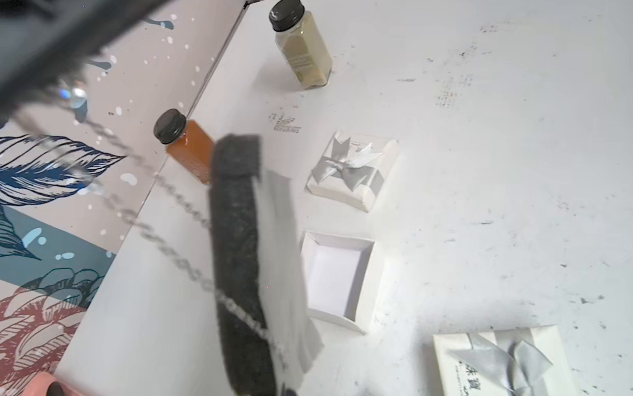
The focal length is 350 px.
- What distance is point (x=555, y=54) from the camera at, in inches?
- Maybe 15 in.
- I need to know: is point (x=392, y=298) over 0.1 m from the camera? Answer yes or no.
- Yes
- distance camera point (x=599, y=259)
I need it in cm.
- It's 28 cm away.
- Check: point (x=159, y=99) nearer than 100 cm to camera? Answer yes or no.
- Yes
